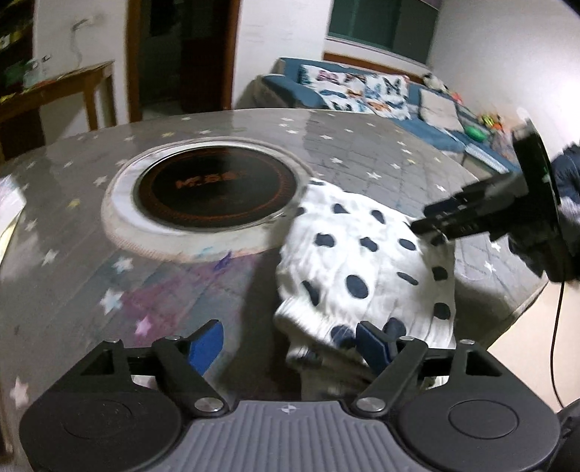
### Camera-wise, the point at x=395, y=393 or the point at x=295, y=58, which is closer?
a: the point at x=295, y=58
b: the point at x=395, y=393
b

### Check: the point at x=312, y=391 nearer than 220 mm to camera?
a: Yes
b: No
a

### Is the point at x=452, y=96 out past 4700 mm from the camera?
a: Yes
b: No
b

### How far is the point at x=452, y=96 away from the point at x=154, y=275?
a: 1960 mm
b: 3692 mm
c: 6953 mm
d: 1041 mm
b

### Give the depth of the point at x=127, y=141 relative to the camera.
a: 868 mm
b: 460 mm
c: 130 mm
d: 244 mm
b

